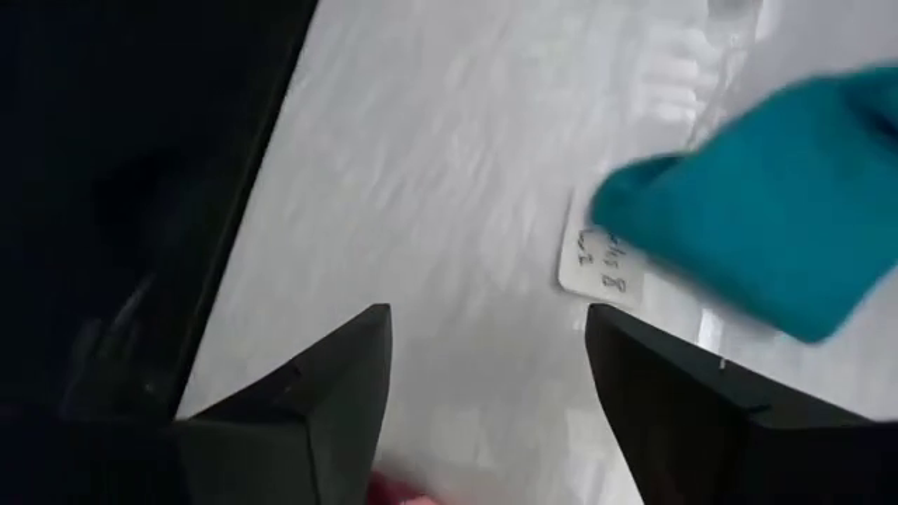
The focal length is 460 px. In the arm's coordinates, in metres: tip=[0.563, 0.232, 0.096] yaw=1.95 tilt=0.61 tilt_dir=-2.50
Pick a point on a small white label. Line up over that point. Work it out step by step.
Small white label: pixel (604, 263)
Going straight down, the gripper lands at: (507, 341)
Gap right in the picture ≈ 0.041 m
Gap up in the picture ≈ 0.032 m
Picture right, in the arm's axes = (cos(yaw), sin(yaw)) = (cos(1.95), sin(1.95)) = (-0.370, 0.929)
Picture up, in the arm's axes = (-sin(yaw), cos(yaw)) = (-0.929, -0.370)
Move = gap right × picture right + gap up × picture up = 0.041 × (-0.370, 0.929) + 0.032 × (-0.929, -0.370) = (-0.045, 0.026) m
New position = tip + move = (0.563, 0.232) + (-0.045, 0.026) = (0.518, 0.258) m
Length of the move = √((-0.045)² + 0.026²) = 0.052 m
Lined up before the move (within 0.02 m)? 0.052 ≥ 0.02, so no
